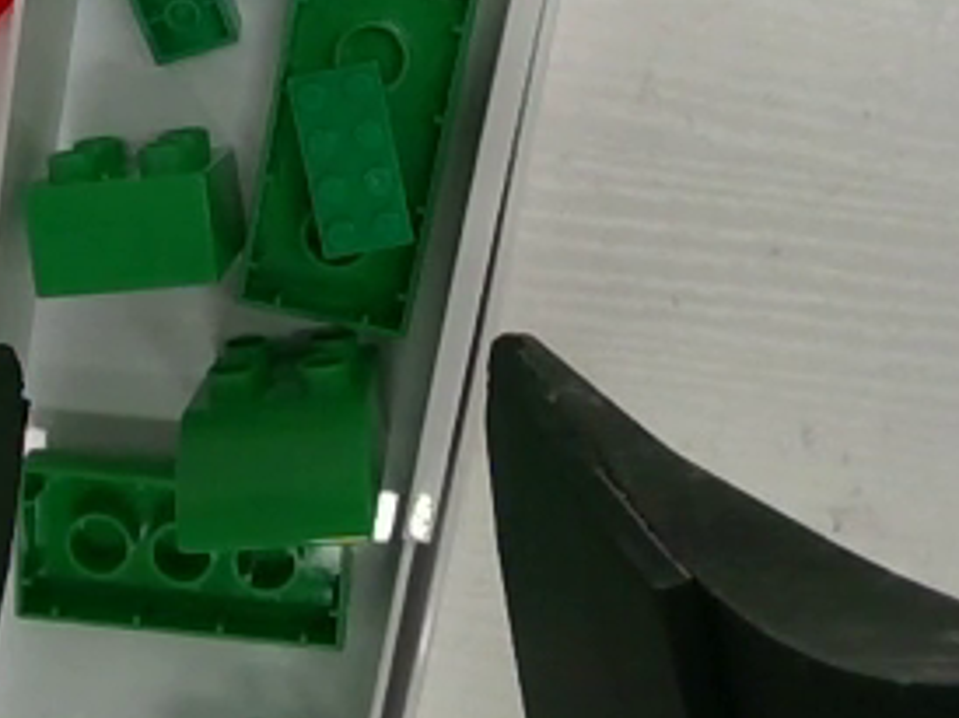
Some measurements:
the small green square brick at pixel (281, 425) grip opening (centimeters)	3.3
